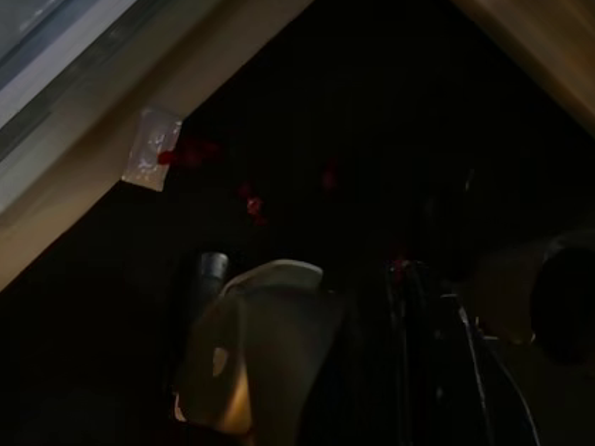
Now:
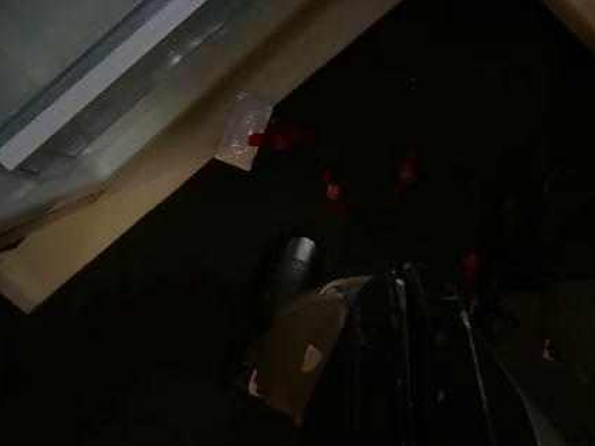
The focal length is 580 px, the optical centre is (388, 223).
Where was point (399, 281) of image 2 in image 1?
on the gripper
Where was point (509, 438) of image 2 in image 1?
on the gripper
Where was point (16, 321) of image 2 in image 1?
out of view
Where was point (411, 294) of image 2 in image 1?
on the gripper
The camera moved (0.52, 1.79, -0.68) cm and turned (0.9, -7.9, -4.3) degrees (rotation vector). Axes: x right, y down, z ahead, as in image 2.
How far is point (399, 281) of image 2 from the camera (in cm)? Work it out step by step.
Match in image 1: it moves with the camera, so can't triangulate
Estimated depth ~ 9.8 cm
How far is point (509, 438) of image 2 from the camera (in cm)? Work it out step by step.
Match in image 1: it moves with the camera, so can't triangulate
Estimated depth ~ 6.6 cm
